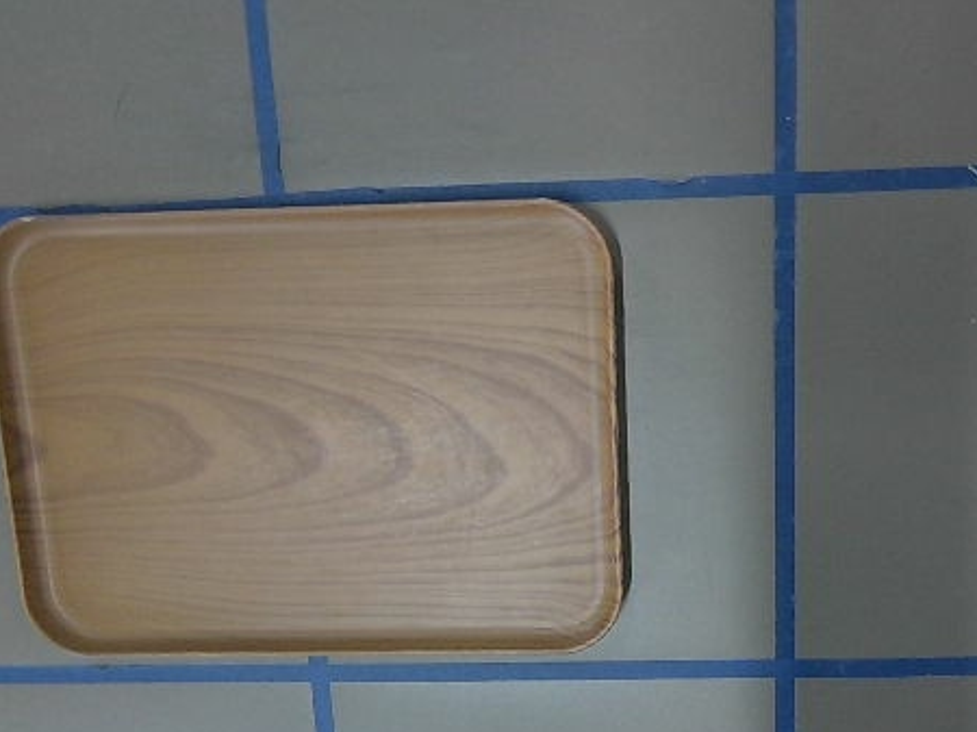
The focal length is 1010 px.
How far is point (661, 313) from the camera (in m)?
0.483
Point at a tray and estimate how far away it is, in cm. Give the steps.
Position in the image: (305, 431)
Opposite edges: (4, 442), (618, 422)
Span in pixels = sqrt((618 - 4)**2 + (442 - 422)**2) = 614 px
Actual span ~ 31.2 cm
Distance from the camera = focal length * actual span / span in pixels = 1010 * 31.2 / 614 = 51.3 cm
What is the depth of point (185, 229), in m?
0.487
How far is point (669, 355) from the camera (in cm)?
48.7
